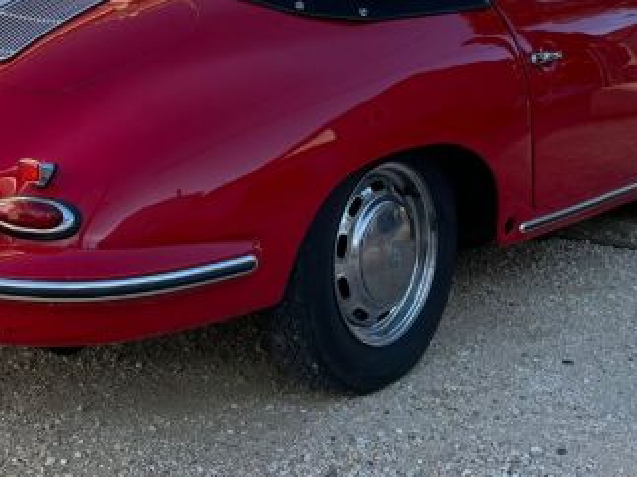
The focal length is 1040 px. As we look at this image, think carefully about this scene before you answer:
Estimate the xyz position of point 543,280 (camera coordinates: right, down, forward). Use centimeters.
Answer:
(88, 16, 415)

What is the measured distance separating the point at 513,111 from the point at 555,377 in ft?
2.72

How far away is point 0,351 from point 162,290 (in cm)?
126

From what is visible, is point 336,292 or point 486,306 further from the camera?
point 486,306

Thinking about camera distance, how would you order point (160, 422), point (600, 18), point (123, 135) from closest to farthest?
1. point (123, 135)
2. point (160, 422)
3. point (600, 18)

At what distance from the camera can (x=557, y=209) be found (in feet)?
11.9

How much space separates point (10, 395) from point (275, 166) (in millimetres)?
1179

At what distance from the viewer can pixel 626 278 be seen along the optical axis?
415cm

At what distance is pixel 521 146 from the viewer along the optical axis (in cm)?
337

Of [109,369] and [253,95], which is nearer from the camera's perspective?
[253,95]

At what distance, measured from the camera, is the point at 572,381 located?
319 cm

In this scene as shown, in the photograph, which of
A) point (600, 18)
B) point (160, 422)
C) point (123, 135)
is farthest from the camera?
point (600, 18)

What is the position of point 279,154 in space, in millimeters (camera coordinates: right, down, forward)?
(-97, -207, 2556)

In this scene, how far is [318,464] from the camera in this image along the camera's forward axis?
2.69m

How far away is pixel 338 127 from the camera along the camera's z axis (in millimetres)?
2685

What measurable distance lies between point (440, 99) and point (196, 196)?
91 centimetres

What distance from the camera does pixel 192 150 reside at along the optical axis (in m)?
2.44

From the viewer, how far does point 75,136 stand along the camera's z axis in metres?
2.41

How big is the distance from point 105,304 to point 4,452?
70 centimetres

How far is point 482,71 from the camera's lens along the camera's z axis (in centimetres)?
318

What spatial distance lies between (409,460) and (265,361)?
746 mm

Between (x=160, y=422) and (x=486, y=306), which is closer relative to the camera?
(x=160, y=422)

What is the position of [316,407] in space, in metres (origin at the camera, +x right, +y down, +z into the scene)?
(-0.01, 0.47, 2.99)
